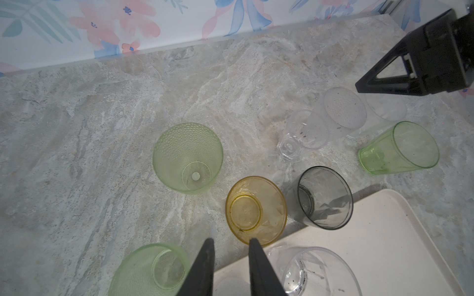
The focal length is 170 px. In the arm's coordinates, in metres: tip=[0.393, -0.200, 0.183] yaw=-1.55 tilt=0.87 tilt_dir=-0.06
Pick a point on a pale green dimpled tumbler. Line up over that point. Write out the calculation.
Pale green dimpled tumbler: at (196, 160)
Spot straight below the gripper: (221, 235)
Gap right in the image ≈ -0.044 m
Gap up in the image ≈ 0.107 m
Image right, in the arm's axes = (cos(yaw), sin(yaw)) = (cos(-1.55), sin(-1.55)) = (0.021, -1.000)
Image up, in the arm's axes = (-sin(yaw), cos(yaw)) = (1.000, 0.021)
Move = gap right × image right + gap up × image up = -0.044 × (0.021, -1.000) + 0.107 × (1.000, 0.021) = (0.106, 0.046) m
New position = tip + move = (0.393, -0.200) + (0.106, 0.046) = (0.499, -0.154) m
Distance to move = √(0.106² + 0.046²) = 0.116 m
Already lined up (within 0.02 m)? 0.116 ≥ 0.02, so no
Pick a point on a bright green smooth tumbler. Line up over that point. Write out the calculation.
Bright green smooth tumbler: at (408, 147)
Spot straight below the gripper: (221, 235)
Gap right in the image ≈ 0.321 m
Gap up in the image ≈ 0.126 m
Image right, in the arm's axes = (cos(yaw), sin(yaw)) = (cos(-1.55), sin(-1.55)) = (0.021, -1.000)
Image up, in the arm's axes = (-sin(yaw), cos(yaw)) = (1.000, 0.021)
Move = gap right × image right + gap up × image up = 0.321 × (0.021, -1.000) + 0.126 × (1.000, 0.021) = (0.133, -0.318) m
New position = tip + move = (0.393, -0.200) + (0.133, -0.318) = (0.526, -0.518) m
Distance to move = √(0.133² + (-0.318)²) = 0.345 m
Already lined up (within 0.02 m)? 0.345 ≥ 0.02, so no
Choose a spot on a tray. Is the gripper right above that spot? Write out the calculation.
Tray: at (384, 244)
Spot straight below the gripper: (221, 235)
Gap right in the image ≈ 0.268 m
Gap up in the image ≈ -0.016 m
Image right, in the arm's axes = (cos(yaw), sin(yaw)) = (cos(-1.55), sin(-1.55)) = (0.021, -1.000)
Image up, in the arm's axes = (-sin(yaw), cos(yaw)) = (1.000, 0.021)
Move = gap right × image right + gap up × image up = 0.268 × (0.021, -1.000) + (-0.016) × (1.000, 0.021) = (-0.010, -0.268) m
New position = tip + move = (0.393, -0.200) + (-0.010, -0.268) = (0.383, -0.468) m
Distance to move = √((-0.010)² + (-0.268)²) = 0.268 m
Lined up (within 0.02 m)? 0.268 ≥ 0.02, so no
